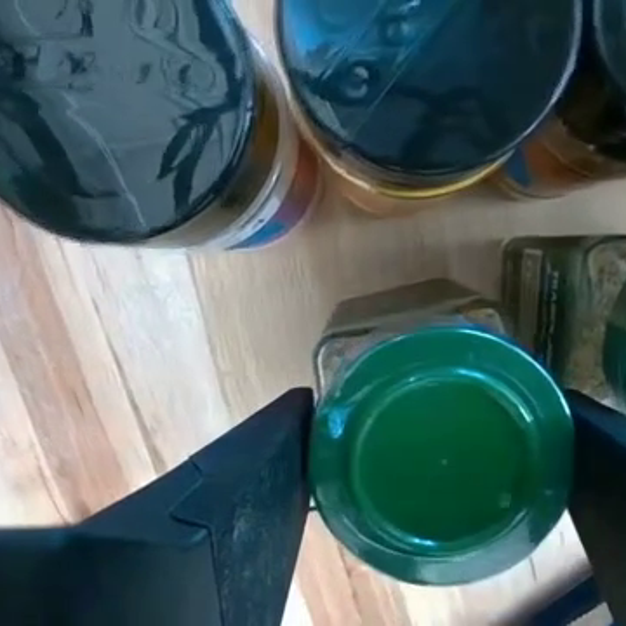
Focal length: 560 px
- How far is the green-lidded jar at (442,454) from the end effector fingertips? Reply in plain English.
- 0.022 meters, roughly.
